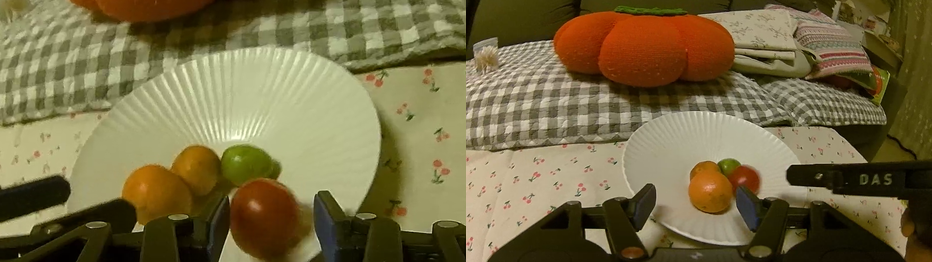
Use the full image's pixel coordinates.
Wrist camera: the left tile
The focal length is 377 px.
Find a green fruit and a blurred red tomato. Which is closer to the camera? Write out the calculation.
Green fruit: pixel (247, 164), depth ≈ 23.6 cm
Blurred red tomato: pixel (266, 218), depth ≈ 14.0 cm
Compare the depths: 14.0 < 23.6
Closer to the camera: blurred red tomato
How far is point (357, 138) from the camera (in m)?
0.220
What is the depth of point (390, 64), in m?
0.293
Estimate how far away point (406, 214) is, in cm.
20.9
